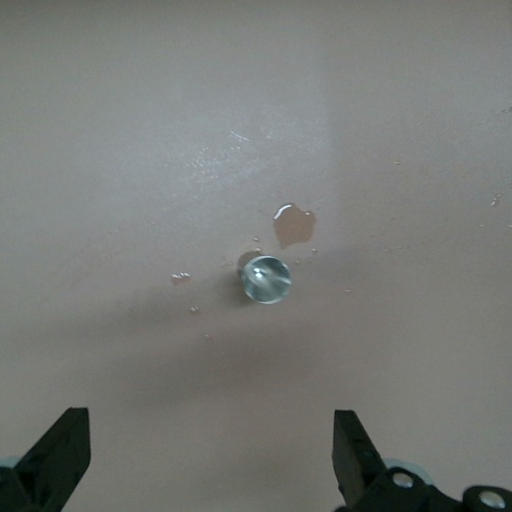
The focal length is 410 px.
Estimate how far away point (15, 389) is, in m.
0.516
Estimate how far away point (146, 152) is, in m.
0.501
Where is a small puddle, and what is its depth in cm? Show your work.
Pixel: (296, 225)
Edge pixels: (274, 230), (315, 216)
Apparent size = √((315 - 274)² + (230 - 216)²) = 43 px
Physical size ≈ 5.6 cm
Distance from the camera = focal length × physical size / apparent size = 410 × 5.6 / 43 = 53.4 cm
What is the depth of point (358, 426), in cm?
14.1
